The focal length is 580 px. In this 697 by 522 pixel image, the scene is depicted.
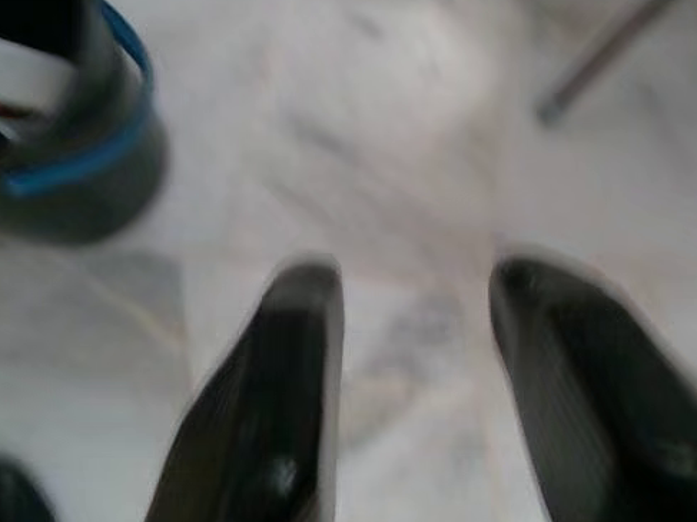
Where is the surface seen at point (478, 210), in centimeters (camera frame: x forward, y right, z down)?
(71.8, 16.1, -6.3)

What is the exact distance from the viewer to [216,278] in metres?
0.686

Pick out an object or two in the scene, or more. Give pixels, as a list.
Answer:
- bin (19, 82)

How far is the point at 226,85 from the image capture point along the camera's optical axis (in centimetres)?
72.6

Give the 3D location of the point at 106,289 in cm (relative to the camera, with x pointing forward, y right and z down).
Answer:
(68.8, -28.6, 3.3)

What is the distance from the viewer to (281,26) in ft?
2.435

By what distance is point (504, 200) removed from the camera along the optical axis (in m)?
0.733

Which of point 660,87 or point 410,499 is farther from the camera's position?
point 660,87

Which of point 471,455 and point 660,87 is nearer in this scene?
point 471,455

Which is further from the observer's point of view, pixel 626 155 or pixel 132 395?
pixel 626 155

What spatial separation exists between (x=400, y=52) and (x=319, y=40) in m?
0.105

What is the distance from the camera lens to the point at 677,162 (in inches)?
32.48

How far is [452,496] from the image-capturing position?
0.651 m

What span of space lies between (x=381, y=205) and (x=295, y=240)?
11.2 centimetres

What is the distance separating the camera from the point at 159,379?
67.1cm

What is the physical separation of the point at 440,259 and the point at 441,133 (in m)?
0.166

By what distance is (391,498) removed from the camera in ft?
2.129

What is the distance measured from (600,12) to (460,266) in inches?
17.91
